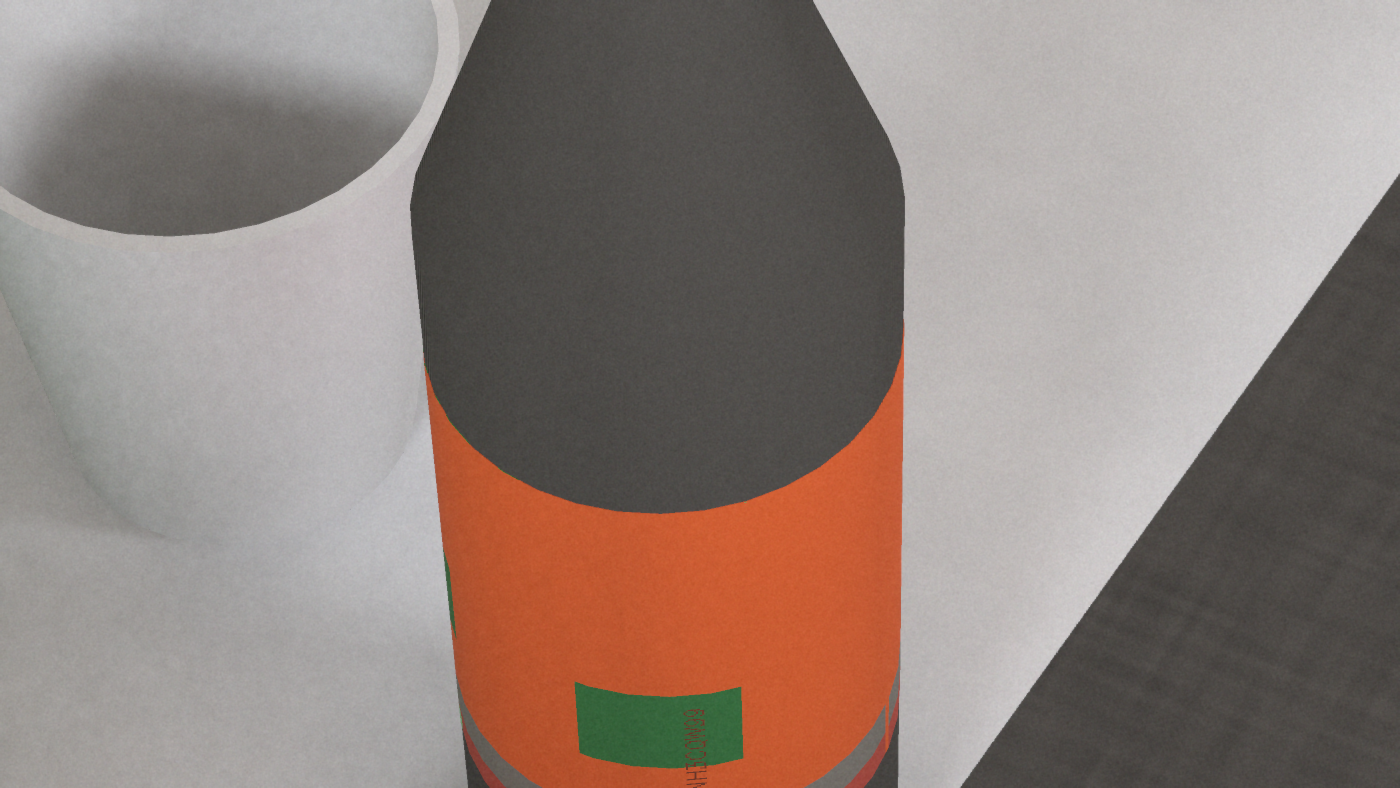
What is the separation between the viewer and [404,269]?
0.703m

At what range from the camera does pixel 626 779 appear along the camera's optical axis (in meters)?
0.633

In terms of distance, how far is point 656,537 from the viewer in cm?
59.4

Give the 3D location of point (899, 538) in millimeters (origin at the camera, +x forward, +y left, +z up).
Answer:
(634, -26, -19)

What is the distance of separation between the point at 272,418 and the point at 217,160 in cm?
5.9

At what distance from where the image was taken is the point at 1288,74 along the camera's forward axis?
796 mm

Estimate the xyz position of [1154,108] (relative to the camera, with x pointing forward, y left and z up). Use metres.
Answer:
(0.791, -0.073, 0.046)

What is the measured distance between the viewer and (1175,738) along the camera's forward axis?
0.710m

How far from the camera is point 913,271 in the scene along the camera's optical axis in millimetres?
770

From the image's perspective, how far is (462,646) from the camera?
2.103 feet

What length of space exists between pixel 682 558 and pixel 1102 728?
0.132 m

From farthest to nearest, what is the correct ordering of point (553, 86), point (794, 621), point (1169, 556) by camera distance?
1. point (1169, 556)
2. point (794, 621)
3. point (553, 86)

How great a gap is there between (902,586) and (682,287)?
17.0 cm

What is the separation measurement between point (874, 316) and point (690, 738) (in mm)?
70

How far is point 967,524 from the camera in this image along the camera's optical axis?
2.416 feet

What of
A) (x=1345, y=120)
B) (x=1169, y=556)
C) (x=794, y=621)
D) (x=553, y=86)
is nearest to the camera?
(x=553, y=86)

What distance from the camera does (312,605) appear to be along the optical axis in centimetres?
72.9

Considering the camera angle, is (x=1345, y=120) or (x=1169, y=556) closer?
(x=1169, y=556)

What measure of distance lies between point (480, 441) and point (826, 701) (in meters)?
0.066

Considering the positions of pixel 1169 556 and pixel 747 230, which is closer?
pixel 747 230

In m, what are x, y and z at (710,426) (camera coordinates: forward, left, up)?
(0.580, -0.001, -0.004)

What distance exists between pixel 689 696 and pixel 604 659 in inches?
0.49
